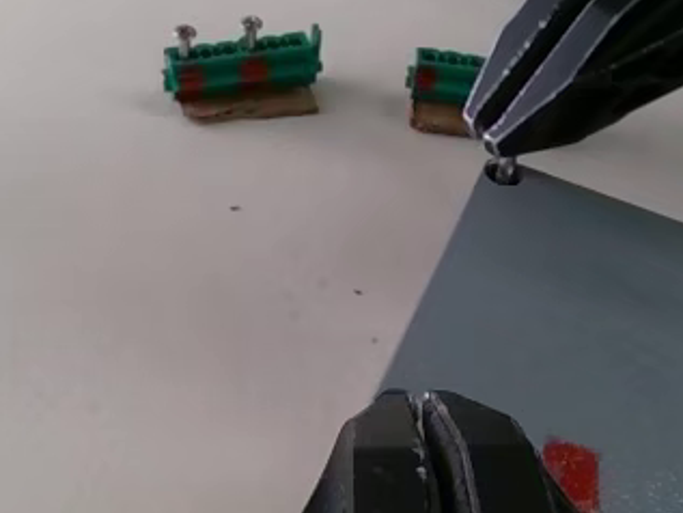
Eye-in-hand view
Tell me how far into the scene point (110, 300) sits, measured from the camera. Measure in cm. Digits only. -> 21.5
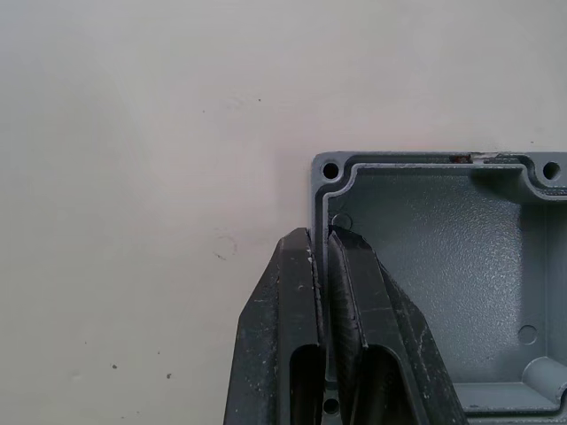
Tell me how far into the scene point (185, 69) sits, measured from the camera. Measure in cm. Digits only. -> 10.7
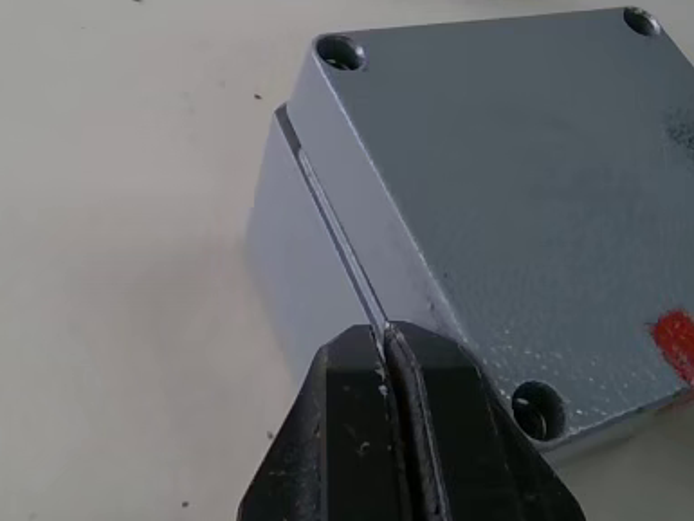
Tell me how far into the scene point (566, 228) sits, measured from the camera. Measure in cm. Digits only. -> 10.8
